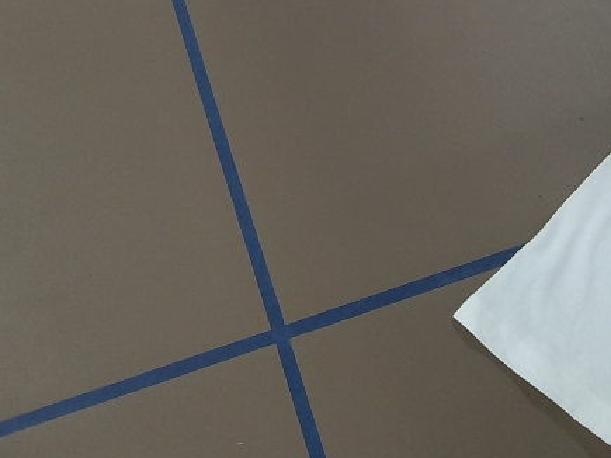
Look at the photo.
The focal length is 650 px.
how far is the spot at column 582, row 446 from the spot at column 433, row 3 in real life
[1] 53 centimetres [2] 35 centimetres [3] 23 centimetres
2
Find which of the spot at column 582, row 446 and the spot at column 433, row 3 lies farther from the camera.
[1] the spot at column 582, row 446 [2] the spot at column 433, row 3
2
So how far away from us is the spot at column 100, row 313 in this picture?
[1] 46 centimetres [2] 81 centimetres
1
Quick one: depth of the spot at column 117, row 245?
[1] 90 centimetres [2] 48 centimetres
2
What is the depth value of the spot at column 176, row 134?
[1] 50 centimetres [2] 117 centimetres [3] 33 centimetres [4] 77 centimetres
1
